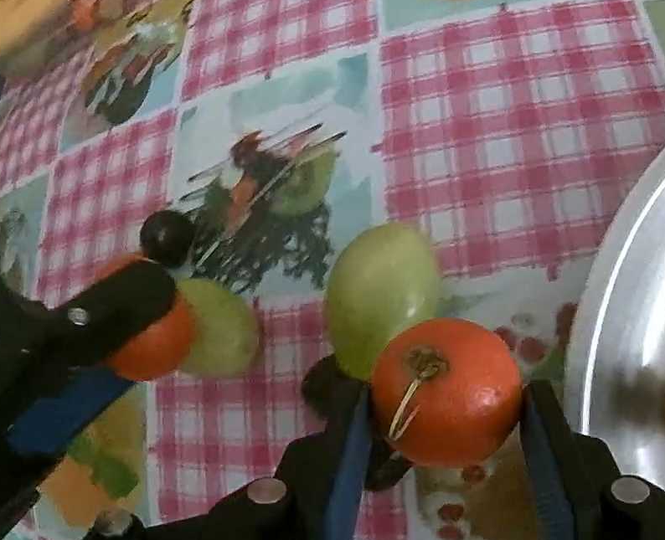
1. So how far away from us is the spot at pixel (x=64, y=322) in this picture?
Roughly 11.3 cm.
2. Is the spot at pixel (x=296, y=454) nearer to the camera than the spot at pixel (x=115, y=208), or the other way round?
The spot at pixel (x=296, y=454).
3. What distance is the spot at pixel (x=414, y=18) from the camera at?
Roughly 22.9 cm.
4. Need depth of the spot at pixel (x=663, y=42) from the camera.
Roughly 17.2 cm.
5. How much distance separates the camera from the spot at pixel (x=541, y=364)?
Roughly 16.7 cm.
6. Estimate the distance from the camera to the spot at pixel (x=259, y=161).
Roughly 24.6 cm.
